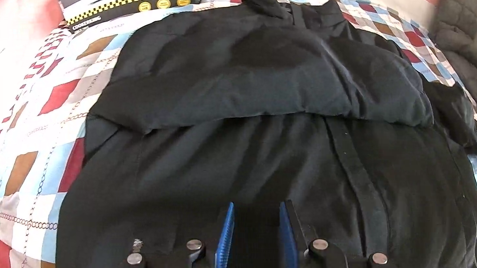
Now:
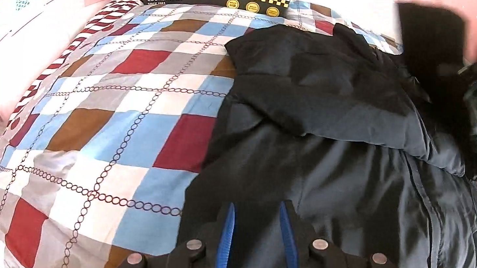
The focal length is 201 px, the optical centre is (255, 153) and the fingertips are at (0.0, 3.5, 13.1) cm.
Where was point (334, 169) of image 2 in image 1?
[181, 162]
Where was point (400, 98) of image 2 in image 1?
[297, 46]
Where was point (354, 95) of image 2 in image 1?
[229, 62]
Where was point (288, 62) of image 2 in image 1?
[154, 54]
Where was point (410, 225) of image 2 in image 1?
[314, 220]
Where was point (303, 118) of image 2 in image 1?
[138, 114]
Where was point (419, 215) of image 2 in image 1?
[337, 201]
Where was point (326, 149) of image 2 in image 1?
[173, 142]
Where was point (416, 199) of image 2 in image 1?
[336, 177]
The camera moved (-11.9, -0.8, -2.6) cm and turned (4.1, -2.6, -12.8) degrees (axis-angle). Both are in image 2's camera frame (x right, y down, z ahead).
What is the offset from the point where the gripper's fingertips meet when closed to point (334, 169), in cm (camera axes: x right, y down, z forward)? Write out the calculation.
In image 1: (181, 162)
Lens distortion: small
Corrected for the turn = (181, 162) rotated by (-4.1, 2.6, 12.8) degrees = (189, 161)
Parallax in x = 189 - 334 = -145 px
Pixels from centre = 189 - 255 = -66 px
Depth = (focal length * move right - pixels from centre * move ahead) / parallax = (201 * (-11.9) - (-66) * (-2.6)) / (-145) = (-2391.9 - 171.6) / (-145) = -2563.5 / (-145) = 17.7 cm
Right of the camera ~ 7.3 cm
Down from the camera ~ 1.4 cm
From the fingertips = (right, down, depth) - fingertips = (7.3, 1.4, 17.7) - (0.0, 3.5, 13.1) = (7.3, -2.1, 4.6) cm
Between the fingers? no
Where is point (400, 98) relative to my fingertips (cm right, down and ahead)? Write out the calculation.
In image 1: (297, 46)
Lens distortion: too large to triangulate
Depth by eye ~ 20.5 cm
Right of the camera ~ 18.9 cm
Down from the camera ~ -7.2 cm
From the fingertips = (right, down, depth) - fingertips = (18.9, -7.2, 20.5) - (0.0, 3.5, 13.1) = (18.9, -10.7, 7.4) cm
Between the fingers? no
